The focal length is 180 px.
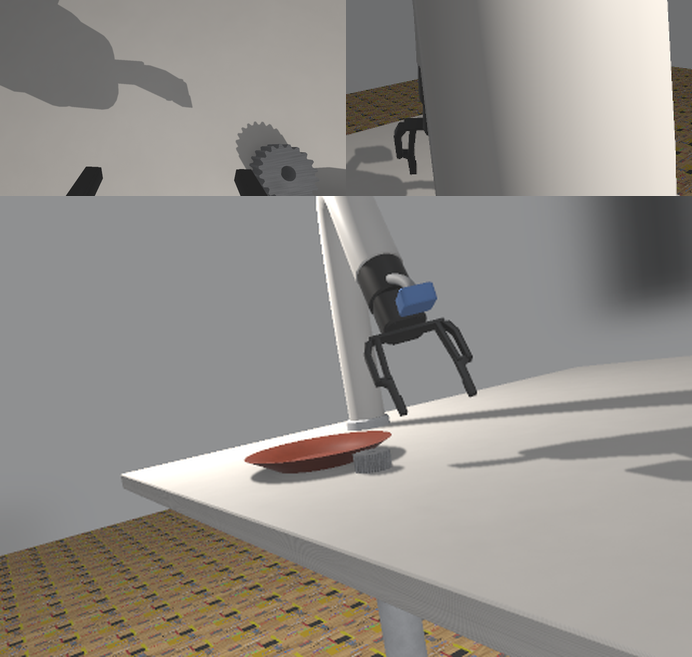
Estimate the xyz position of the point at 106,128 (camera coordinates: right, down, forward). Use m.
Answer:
(-0.072, 0.032, 0.190)

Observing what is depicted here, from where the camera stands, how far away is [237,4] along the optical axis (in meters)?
0.221

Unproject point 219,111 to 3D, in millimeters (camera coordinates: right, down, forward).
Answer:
(50, 14, 186)

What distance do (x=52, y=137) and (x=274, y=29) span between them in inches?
11.05

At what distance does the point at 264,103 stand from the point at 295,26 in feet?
0.346

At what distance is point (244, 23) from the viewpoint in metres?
0.213

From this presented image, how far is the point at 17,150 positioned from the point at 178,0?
10.12 inches

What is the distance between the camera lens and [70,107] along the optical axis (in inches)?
7.85

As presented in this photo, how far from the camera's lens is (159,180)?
17.2cm

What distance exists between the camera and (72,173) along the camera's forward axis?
18.0 cm

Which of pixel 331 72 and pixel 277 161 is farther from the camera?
pixel 331 72

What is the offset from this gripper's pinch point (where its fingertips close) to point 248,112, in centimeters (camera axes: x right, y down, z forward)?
(8.2, -3.2, 7.3)

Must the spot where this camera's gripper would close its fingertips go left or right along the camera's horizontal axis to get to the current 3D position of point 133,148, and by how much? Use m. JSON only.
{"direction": "left", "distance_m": 0.038}

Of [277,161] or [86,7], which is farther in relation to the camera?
[86,7]

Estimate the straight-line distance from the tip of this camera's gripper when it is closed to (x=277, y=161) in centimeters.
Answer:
9.9

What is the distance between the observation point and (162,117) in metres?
0.189

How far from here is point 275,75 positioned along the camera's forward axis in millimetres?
192

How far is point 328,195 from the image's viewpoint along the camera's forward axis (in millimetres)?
159

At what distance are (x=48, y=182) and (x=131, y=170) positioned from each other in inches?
3.36

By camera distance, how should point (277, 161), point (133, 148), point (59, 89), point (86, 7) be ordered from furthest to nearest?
1. point (86, 7)
2. point (59, 89)
3. point (133, 148)
4. point (277, 161)

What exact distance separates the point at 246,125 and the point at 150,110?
0.335 ft

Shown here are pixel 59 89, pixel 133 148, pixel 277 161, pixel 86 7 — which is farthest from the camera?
pixel 86 7

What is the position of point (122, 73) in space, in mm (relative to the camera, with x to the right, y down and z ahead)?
(-60, -29, 206)

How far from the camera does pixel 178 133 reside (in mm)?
183

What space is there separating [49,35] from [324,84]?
13.05 inches

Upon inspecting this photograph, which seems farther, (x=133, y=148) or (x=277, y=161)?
(x=133, y=148)
